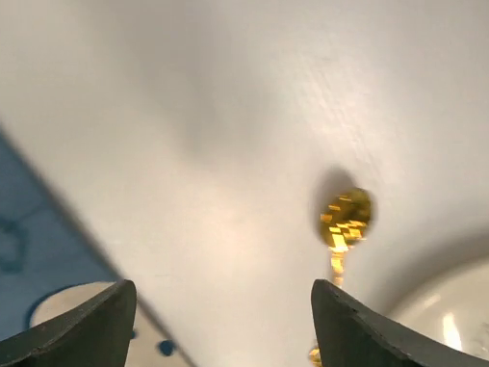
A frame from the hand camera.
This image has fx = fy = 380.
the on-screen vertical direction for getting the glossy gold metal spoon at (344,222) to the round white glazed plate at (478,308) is down
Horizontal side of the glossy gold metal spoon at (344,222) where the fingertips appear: left
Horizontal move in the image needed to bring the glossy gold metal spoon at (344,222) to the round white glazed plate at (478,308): right.
